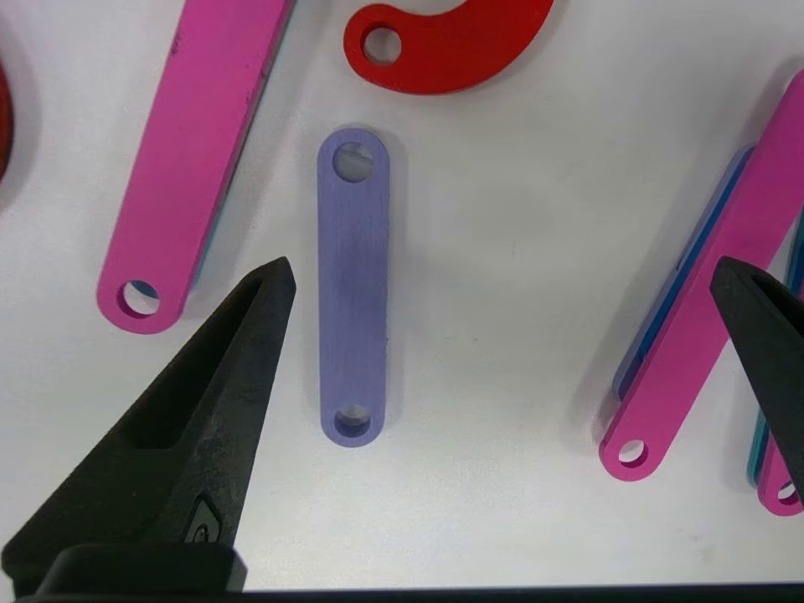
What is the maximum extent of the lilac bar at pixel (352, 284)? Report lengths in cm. 8.7 centimeters
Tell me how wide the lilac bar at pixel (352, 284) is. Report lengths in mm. 18 millimeters
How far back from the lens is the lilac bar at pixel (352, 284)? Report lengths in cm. 14.3 centimeters
